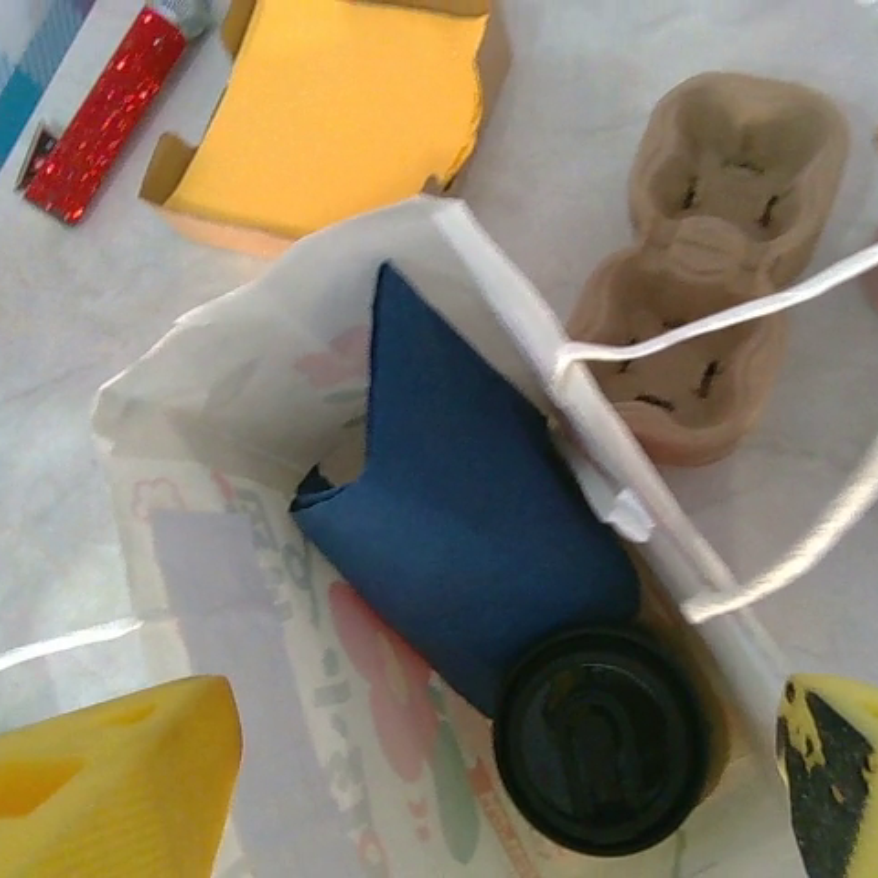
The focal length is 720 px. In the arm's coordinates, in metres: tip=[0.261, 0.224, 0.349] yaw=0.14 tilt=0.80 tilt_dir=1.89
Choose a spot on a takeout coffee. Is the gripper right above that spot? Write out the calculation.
Takeout coffee: pixel (604, 738)
Where the gripper would land: (598, 692)
Offset right in the image ≈ 0.002 m
Offset up in the image ≈ -0.016 m
Image right, in the arm's axes = (cos(yaw), sin(yaw)) = (cos(0.14), sin(0.14)) = (0.990, 0.140)
Image up, in the arm's axes = (-sin(yaw), cos(yaw)) = (-0.140, 0.990)
Move = offset right × image right + offset up × image up = 0.002 × (0.990, 0.140) + (-0.016) × (-0.140, 0.990) = (0.004, -0.016) m
New position = tip + move = (0.261, 0.224) + (0.004, -0.016) = (0.265, 0.208) m
Length of the move = √(0.004² + (-0.016)²) = 0.016 m
Lined up (within 0.02 m)? 0.016 < 0.02, so yes
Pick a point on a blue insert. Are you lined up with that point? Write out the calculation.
Blue insert: pixel (467, 513)
Where the gripper would land: (598, 692)
Offset right in the image ≈ -0.038 m
Offset up in the image ≈ 0.061 m
Image right, in the arm's axes = (cos(yaw), sin(yaw)) = (cos(0.14), sin(0.14)) = (0.990, 0.140)
Image up, in the arm's axes = (-sin(yaw), cos(yaw)) = (-0.140, 0.990)
Move = offset right × image right + offset up × image up = -0.038 × (0.990, 0.140) + 0.061 × (-0.140, 0.990) = (-0.046, 0.055) m
New position = tip + move = (0.261, 0.224) + (-0.046, 0.055) = (0.215, 0.279) m
Length of the move = √((-0.046)² + 0.055²) = 0.072 m
Lined up (within 0.02 m)? 0.072 ≥ 0.02, so no
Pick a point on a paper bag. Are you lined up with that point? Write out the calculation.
Paper bag: pixel (211, 531)
Where the gripper would land: (598, 692)
Offset right in the image ≈ -0.112 m
Offset up in the image ≈ 0.049 m
Image right, in the arm's axes = (cos(yaw), sin(yaw)) = (cos(0.14), sin(0.14)) = (0.990, 0.140)
Image up, in the arm's axes = (-sin(yaw), cos(yaw)) = (-0.140, 0.990)
Move = offset right × image right + offset up × image up = -0.112 × (0.990, 0.140) + 0.049 × (-0.140, 0.990) = (-0.118, 0.033) m
New position = tip + move = (0.261, 0.224) + (-0.118, 0.033) = (0.143, 0.257) m
Length of the move = √((-0.118)² + 0.033²) = 0.123 m
Lined up (within 0.02 m)? 0.123 ≥ 0.02, so no
